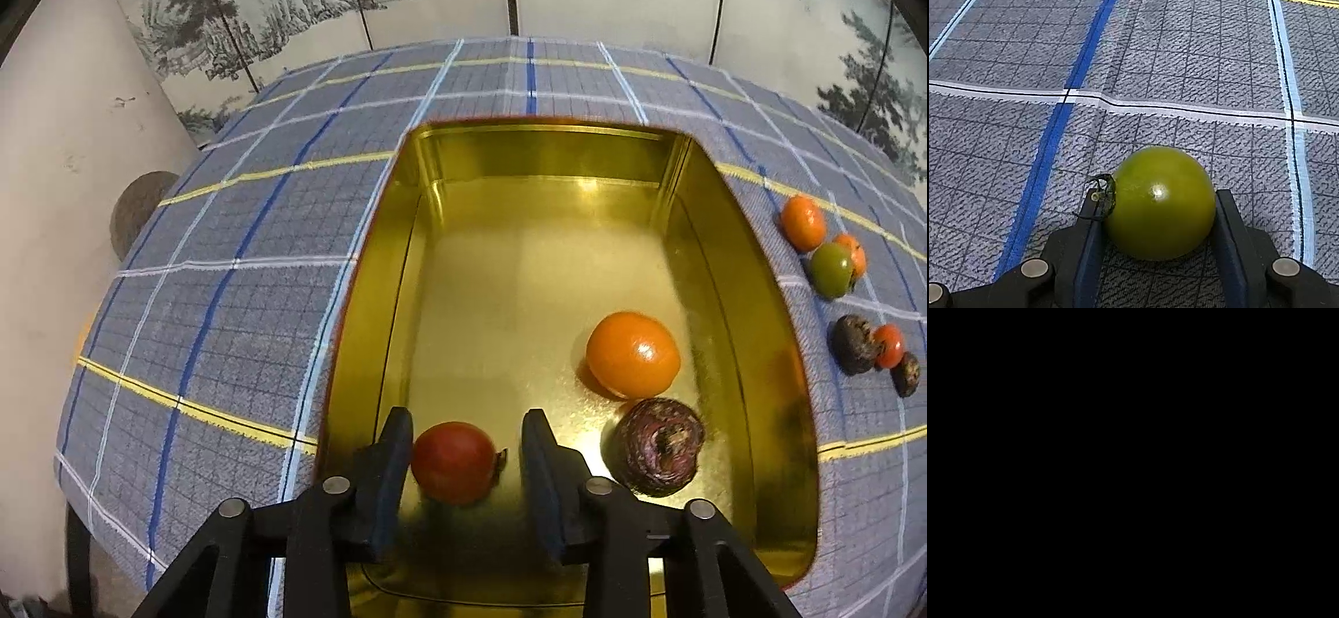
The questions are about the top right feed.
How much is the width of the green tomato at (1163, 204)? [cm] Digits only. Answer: 3.0
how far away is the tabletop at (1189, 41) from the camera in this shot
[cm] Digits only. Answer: 18.6
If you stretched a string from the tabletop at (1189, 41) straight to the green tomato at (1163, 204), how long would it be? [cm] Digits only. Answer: 11.0
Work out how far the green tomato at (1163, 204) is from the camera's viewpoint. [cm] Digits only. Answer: 9.6
